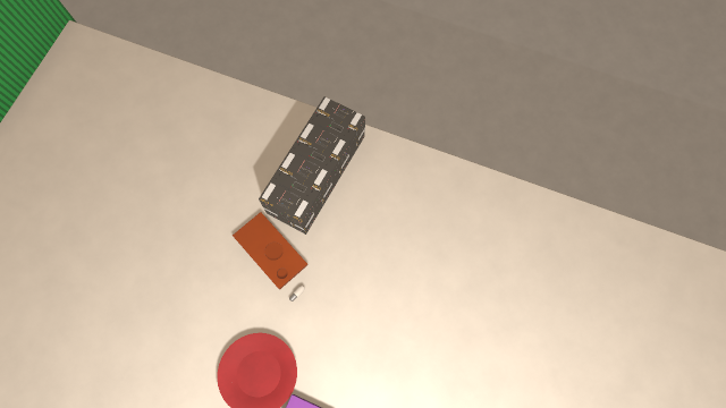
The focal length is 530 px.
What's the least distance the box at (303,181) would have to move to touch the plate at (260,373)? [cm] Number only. 20.5
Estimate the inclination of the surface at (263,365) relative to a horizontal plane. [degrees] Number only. 0
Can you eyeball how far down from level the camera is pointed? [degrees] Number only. 72
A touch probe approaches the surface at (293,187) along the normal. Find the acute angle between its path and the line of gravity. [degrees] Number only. 0
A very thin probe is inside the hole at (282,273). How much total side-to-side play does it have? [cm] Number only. 2.2
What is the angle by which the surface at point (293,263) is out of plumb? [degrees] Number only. 89
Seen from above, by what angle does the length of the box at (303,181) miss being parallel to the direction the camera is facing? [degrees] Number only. 28
